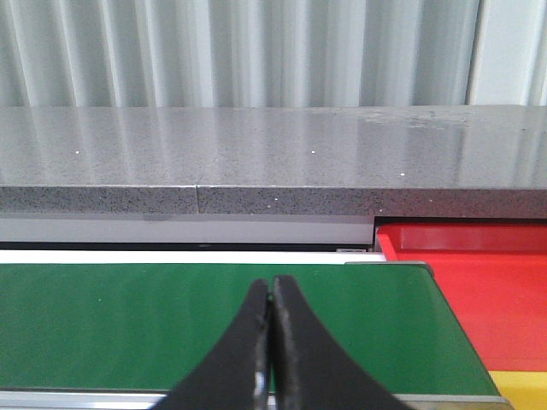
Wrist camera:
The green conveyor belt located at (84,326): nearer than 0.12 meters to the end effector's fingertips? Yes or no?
no
